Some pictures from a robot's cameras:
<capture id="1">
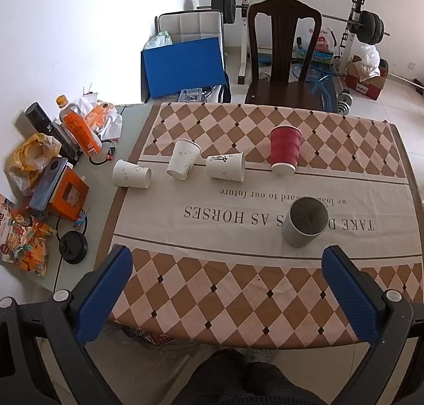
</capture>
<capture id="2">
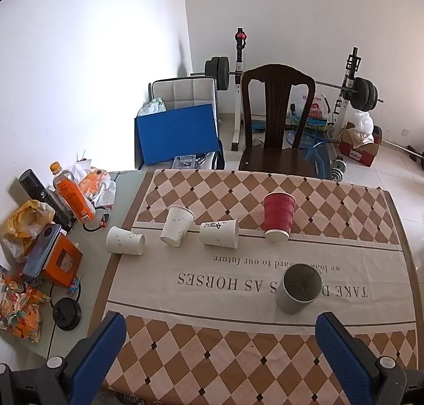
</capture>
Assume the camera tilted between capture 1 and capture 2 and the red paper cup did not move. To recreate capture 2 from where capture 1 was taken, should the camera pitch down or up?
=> up
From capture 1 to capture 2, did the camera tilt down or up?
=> up
